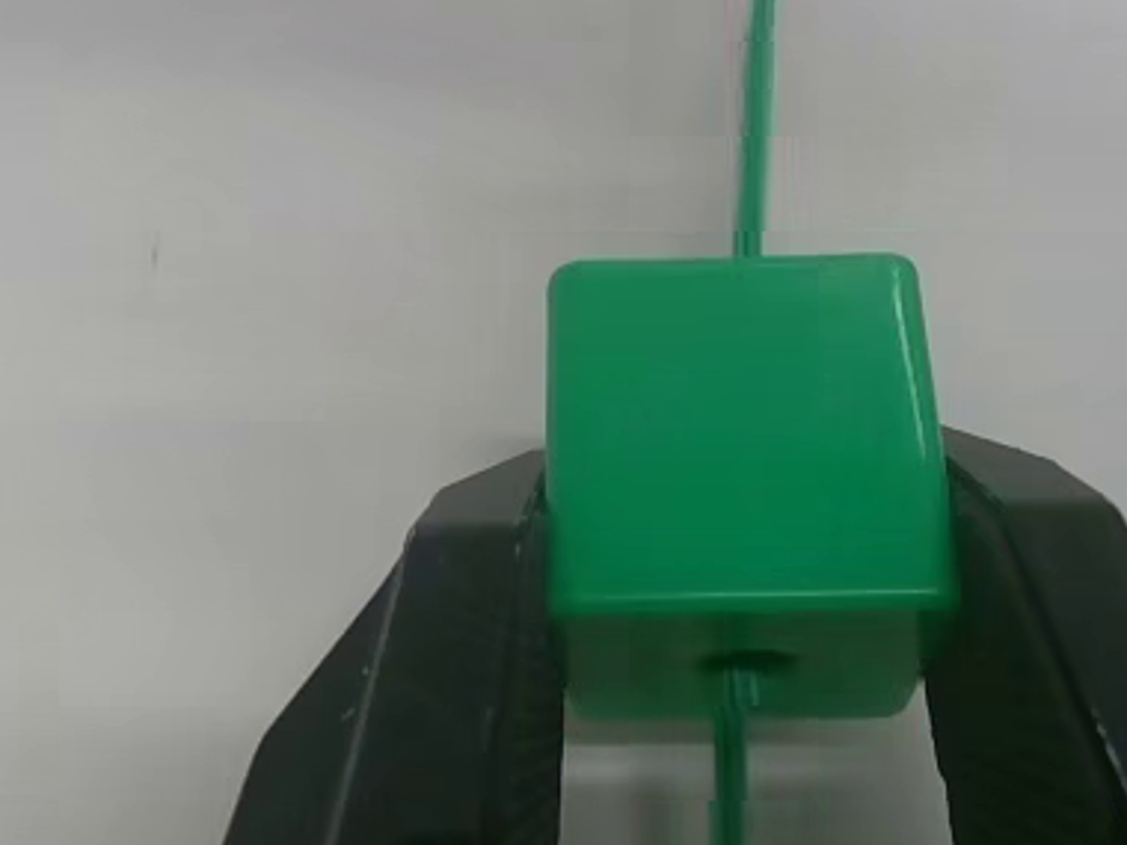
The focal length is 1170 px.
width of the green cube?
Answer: About 0.028m, judging by the image.
